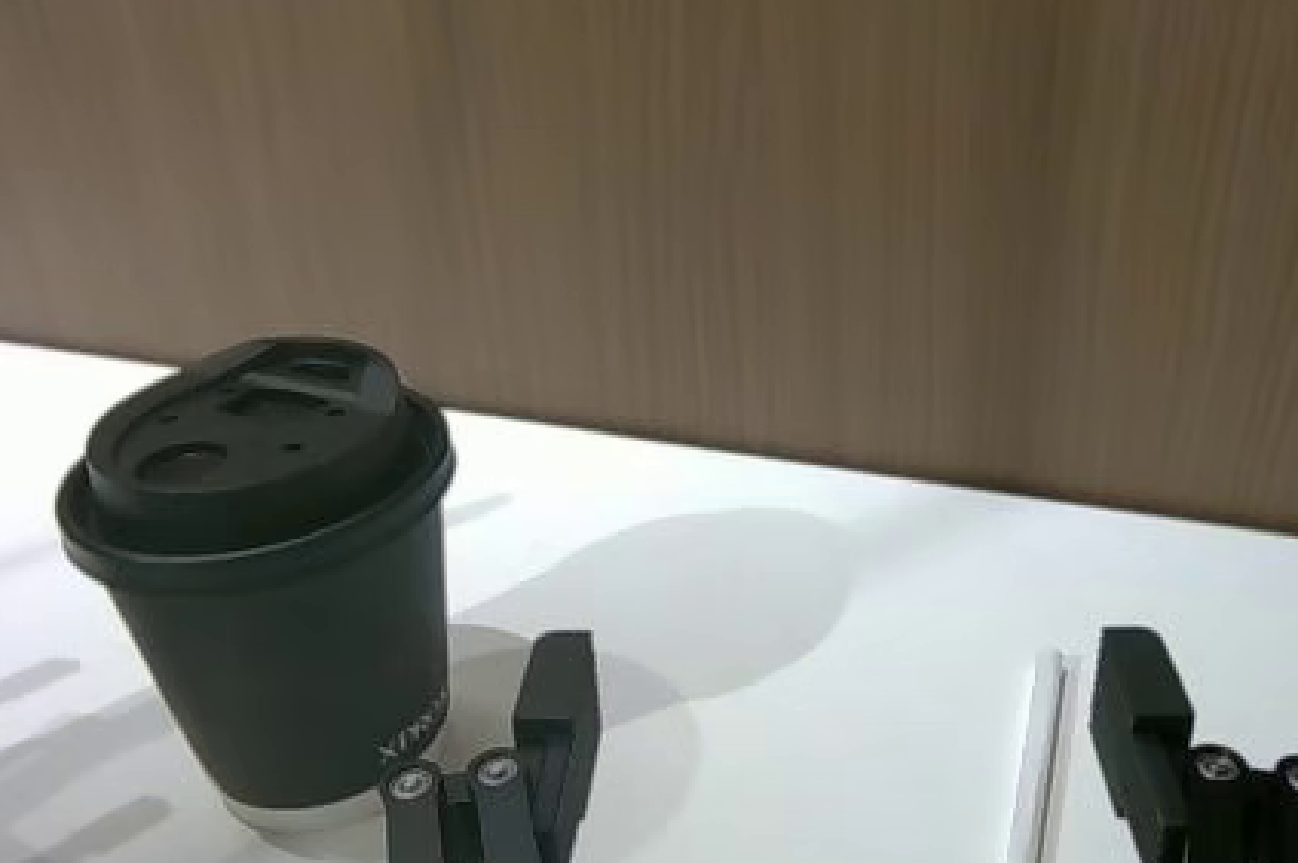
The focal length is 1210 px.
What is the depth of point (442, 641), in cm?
31.5
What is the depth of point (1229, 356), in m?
0.40
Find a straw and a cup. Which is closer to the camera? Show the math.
Straw: at (1036, 781), depth ~ 32.3 cm
Cup: at (280, 573), depth ~ 25.7 cm
Comparison: 25.7 < 32.3
Closer: cup
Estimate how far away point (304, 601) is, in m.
0.26
